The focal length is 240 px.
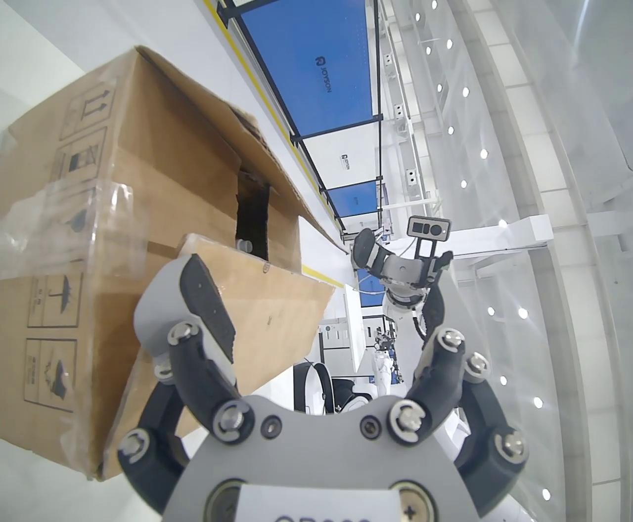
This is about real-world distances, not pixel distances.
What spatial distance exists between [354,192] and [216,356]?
14.730 ft

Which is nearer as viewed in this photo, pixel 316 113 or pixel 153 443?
pixel 153 443

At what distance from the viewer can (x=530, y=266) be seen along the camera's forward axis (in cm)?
571.6

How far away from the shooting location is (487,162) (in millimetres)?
6092

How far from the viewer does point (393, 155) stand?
620.4cm

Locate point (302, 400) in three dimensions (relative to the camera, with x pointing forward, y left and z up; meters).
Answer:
(1.693, 0.143, -1.016)

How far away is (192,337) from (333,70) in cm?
276.2

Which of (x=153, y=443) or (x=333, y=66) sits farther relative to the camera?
(x=333, y=66)

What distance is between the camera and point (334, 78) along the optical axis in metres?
2.234

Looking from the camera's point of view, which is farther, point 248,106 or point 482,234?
point 482,234

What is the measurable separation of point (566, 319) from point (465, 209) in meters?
3.664

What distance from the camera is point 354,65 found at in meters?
2.125

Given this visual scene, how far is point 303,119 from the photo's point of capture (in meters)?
2.680

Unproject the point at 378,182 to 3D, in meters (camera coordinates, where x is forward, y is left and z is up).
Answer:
(4.067, -0.974, 1.364)

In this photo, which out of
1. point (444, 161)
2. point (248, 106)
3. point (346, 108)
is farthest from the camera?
point (444, 161)

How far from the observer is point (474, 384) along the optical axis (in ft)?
0.246

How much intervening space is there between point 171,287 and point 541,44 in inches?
323.48

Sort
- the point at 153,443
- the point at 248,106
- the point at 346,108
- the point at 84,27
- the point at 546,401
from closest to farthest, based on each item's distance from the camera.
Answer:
the point at 153,443 < the point at 84,27 < the point at 248,106 < the point at 346,108 < the point at 546,401

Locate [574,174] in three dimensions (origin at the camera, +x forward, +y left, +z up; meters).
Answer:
(4.799, -5.626, 1.943)

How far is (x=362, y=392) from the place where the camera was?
1.905 meters

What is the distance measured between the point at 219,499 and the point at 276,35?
262.4 cm

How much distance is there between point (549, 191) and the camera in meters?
5.108

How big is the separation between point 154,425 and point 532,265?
25.994ft
